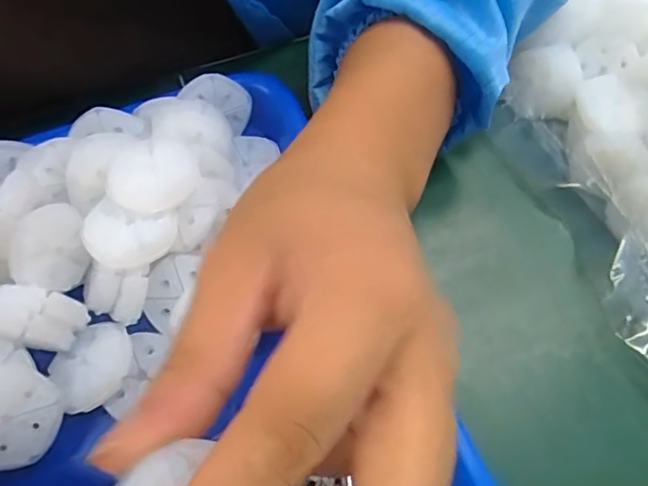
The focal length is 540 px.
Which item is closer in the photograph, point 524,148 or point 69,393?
point 69,393

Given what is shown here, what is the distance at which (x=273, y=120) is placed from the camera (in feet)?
0.969

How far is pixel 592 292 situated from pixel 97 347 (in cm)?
23.0

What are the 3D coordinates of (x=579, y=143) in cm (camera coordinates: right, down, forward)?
(13.0, -5.1, 27.1)

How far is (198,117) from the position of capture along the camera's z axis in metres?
0.257

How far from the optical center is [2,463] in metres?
0.218

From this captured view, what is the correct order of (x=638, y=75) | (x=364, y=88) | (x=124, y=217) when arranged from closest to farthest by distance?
1. (x=364, y=88)
2. (x=124, y=217)
3. (x=638, y=75)

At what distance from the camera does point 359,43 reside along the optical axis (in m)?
0.239

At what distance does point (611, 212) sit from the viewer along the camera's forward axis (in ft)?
0.864

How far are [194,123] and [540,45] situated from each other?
0.189 meters

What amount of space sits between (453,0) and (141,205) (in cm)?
16.4

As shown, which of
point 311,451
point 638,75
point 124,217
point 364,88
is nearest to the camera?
point 311,451

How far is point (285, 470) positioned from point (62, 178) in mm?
197

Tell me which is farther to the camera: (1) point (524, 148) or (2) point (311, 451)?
(1) point (524, 148)

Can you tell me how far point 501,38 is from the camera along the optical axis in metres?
0.232

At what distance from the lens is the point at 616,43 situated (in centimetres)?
28.1

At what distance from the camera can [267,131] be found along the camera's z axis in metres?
0.300

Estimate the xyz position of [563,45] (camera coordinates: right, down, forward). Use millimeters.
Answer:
(130, -107, 286)

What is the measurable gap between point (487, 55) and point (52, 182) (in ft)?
0.667

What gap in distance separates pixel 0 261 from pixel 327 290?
0.161 metres

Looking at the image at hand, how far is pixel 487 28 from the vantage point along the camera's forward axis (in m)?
0.232

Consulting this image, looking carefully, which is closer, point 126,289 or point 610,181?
point 126,289

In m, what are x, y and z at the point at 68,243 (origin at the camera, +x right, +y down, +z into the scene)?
(-0.110, 0.000, 0.240)
